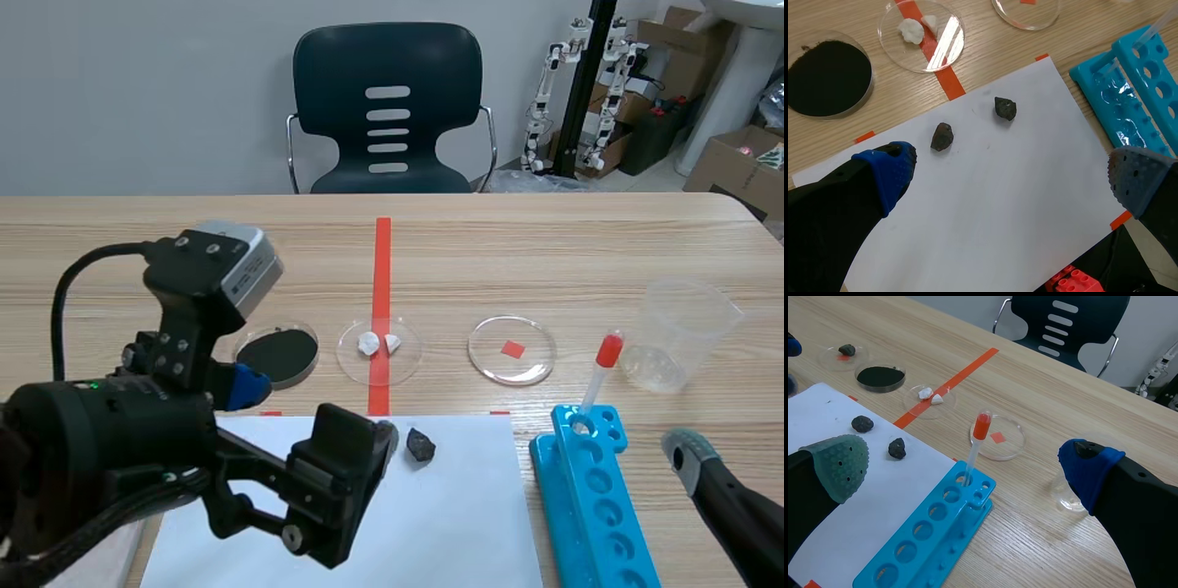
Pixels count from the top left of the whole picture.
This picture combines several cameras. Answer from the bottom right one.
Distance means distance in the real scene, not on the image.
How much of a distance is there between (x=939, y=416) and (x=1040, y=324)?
898 millimetres

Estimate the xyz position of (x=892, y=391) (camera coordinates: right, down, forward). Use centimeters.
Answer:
(-16.8, -8.8, 42.3)

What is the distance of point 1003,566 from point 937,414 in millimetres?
253

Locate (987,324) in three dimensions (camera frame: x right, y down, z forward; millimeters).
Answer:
(5, -838, 1700)

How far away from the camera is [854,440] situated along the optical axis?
98 millimetres

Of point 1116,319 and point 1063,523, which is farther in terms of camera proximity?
point 1116,319

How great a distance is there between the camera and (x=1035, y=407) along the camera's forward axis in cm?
45.1

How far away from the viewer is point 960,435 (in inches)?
15.04

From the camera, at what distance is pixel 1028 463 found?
14.41 inches

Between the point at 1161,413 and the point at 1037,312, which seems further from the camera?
the point at 1037,312

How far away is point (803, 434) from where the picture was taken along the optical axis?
0.340 metres

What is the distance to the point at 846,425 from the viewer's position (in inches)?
14.21

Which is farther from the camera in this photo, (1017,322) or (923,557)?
(1017,322)

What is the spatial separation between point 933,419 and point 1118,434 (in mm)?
335

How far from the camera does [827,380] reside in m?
0.417

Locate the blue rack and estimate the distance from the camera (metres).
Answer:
(935,540), 0.208 metres

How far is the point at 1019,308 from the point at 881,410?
907mm

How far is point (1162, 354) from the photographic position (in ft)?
4.853
